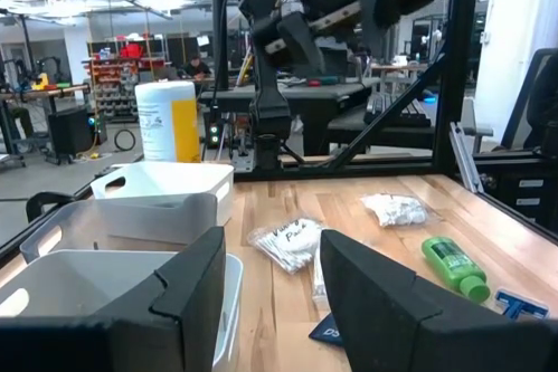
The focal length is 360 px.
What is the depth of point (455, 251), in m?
0.372
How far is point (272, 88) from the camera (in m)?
0.674
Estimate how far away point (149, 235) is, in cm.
46.1
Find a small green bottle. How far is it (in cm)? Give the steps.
Location: (459, 272)
Edges: (427, 240), (485, 298)
Apparent size = √((485 - 427)² + (298 - 240)²) = 82 px
Physical size ≈ 8.1 cm
Depth = focal length × physical size / apparent size = 360 × 8.1 / 82 = 35.6 cm
